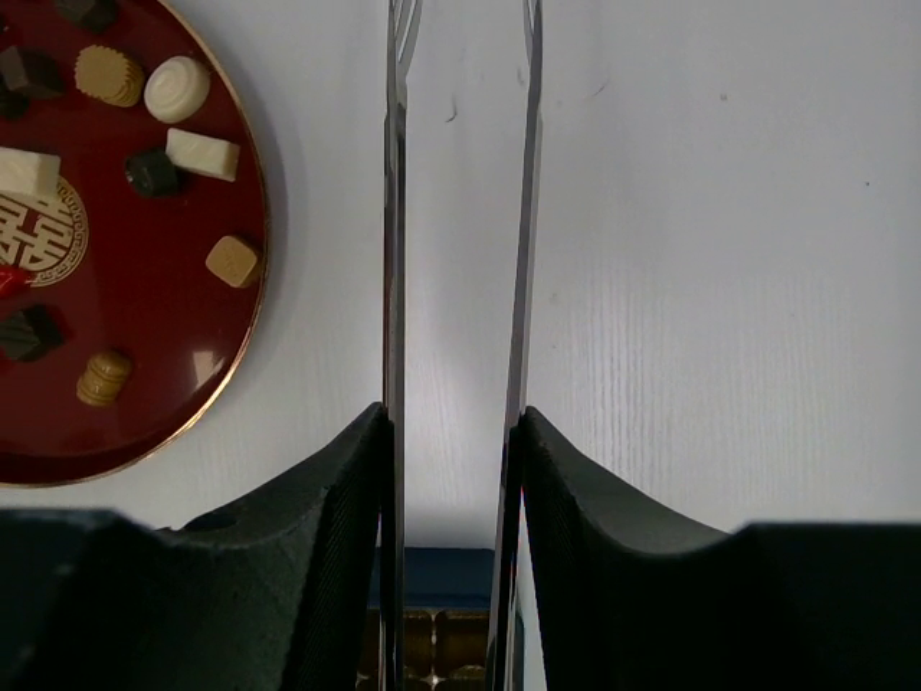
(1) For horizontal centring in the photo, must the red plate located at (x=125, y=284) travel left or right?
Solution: right
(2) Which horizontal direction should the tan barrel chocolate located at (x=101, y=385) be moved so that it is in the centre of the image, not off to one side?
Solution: right
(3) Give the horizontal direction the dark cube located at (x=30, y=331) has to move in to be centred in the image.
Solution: right
